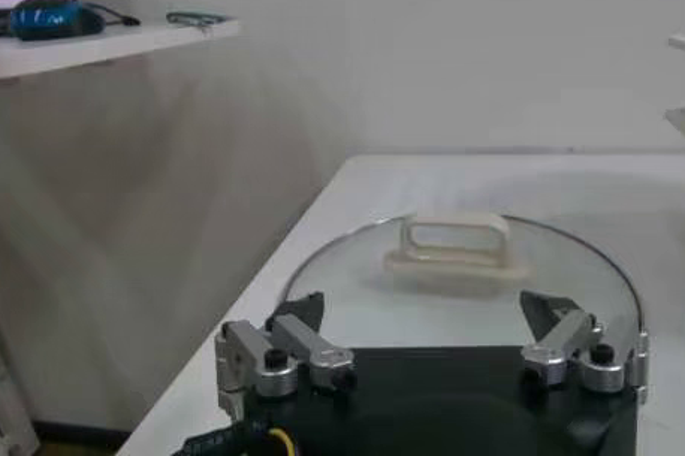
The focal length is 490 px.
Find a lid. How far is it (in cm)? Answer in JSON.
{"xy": [421, 278], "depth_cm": 42.5}
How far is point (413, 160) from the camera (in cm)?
72.0
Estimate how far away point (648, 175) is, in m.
0.613
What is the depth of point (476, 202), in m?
0.574
